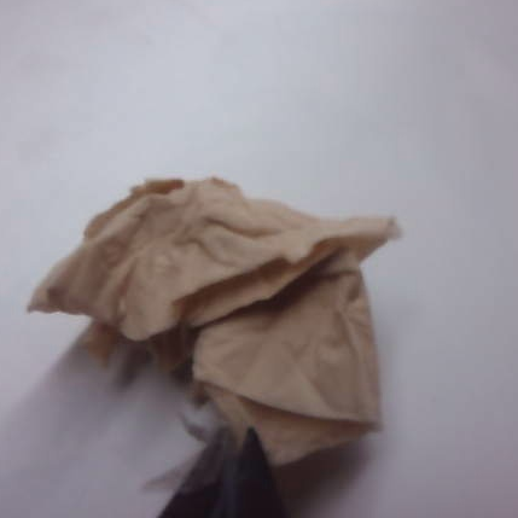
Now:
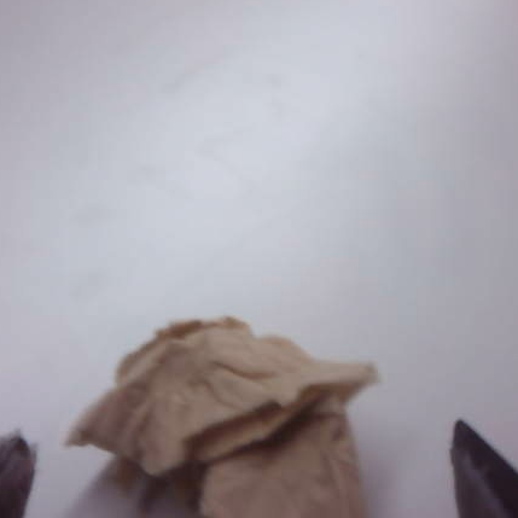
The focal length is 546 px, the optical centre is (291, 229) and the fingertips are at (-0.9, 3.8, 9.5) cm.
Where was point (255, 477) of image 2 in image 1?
[257, 339]
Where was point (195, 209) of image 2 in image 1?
[159, 60]
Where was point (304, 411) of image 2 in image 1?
[313, 270]
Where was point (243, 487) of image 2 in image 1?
[243, 350]
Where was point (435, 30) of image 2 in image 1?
out of view
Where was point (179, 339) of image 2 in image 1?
[161, 195]
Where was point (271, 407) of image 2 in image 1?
[278, 264]
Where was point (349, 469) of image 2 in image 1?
[365, 330]
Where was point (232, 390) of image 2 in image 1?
[230, 248]
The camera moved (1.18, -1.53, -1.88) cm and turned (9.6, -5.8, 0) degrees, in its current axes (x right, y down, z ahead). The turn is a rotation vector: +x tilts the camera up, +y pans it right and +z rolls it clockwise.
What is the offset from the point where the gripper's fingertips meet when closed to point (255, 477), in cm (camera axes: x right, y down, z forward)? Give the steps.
In image 1: (257, 339)
Lens distortion: small
Corrected for the turn = (257, 339) rotated by (-9.6, 5.8, 0) degrees = (312, 438)
Disparity in x = 312 - 255 = 57 px
Pixels from centre = 312 - 291 = 21 px
Depth = (focal length * move right - pixels from centre * move ahead) / disparity = (546 * 1.18 - 21 * (-1.88)) / 57 = (644.28 - (-39.48)) / 57 = 683.76 / 57 = 12.0 cm
Right of the camera = (x - centre x) * depth / focal length = (255 - 291) * 12.0 / 546 = -0.8 cm
Down from the camera = (y - centre y) * depth / focal length = (477 - 229) * 12.0 / 546 = 5.5 cm
From the fingertips = (right, down, depth) - fingertips = (-0.8, 5.5, 12.0) - (-0.9, 3.8, 9.5) = (0.1, 1.7, 2.5) cm
Between the fingers? no
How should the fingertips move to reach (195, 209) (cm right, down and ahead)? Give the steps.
In image 1: (159, 60)
Lens distortion: small
Corrected for the turn = (159, 60) rotated by (-9.6, 5.8, 0) degrees = (220, 158)
Disparity in y = 158 - 209 = -51 px
Pixels from centre = 158 - 229 = -71 px
Depth = (focal length * move down - pixels from centre * move ahead) / disparity = (546 * (-1.53) - (-71) * (-1.88)) / (-51) = (-835.38 - 133.48) / (-51) = -968.86 / (-51) = 19.0 cm
Right of the camera = (x - centre x) * depth / focal length = (195 - 291) * 19.0 / 546 = -3.3 cm
Down from the camera = (y - centre y) * depth / focal length = (209 - 229) * 19.0 / 546 = -0.7 cm
From the fingertips = (right, down, depth) - fingertips = (-3.3, -0.7, 19.0) - (-0.9, 3.8, 9.5) = (-2.4, -4.5, 9.5) cm
Between the fingers? no
